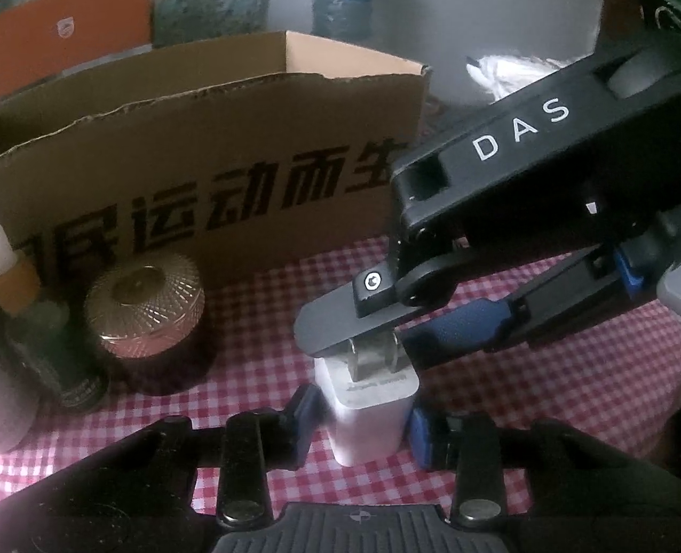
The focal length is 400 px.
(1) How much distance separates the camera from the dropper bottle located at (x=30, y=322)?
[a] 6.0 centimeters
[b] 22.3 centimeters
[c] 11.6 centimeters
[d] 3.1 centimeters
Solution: c
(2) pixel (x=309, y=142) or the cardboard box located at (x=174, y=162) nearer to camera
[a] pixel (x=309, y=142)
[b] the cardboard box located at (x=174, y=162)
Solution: b
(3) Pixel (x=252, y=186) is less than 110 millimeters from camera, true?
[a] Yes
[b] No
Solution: b
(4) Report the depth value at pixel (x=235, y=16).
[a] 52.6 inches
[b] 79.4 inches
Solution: a
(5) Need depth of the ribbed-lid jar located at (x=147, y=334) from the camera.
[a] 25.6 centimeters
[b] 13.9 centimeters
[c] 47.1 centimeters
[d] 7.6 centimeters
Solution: b
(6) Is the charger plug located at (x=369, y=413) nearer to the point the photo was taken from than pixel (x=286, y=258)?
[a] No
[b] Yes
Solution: b
